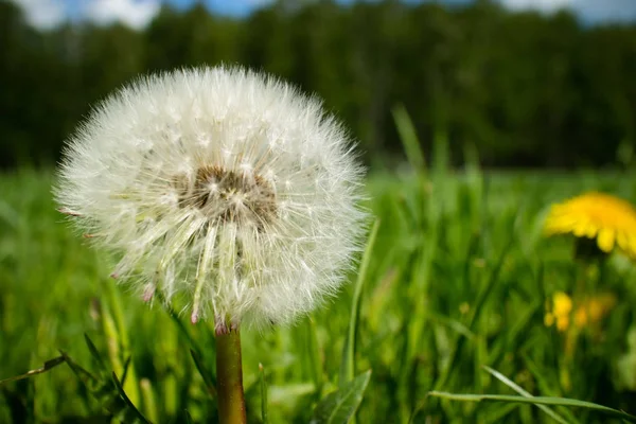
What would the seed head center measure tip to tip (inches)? 0.6 inches
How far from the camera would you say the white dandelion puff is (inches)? 5.1 inches
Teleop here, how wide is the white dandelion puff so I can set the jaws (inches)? 1.9 inches
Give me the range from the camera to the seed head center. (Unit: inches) 5.1 inches
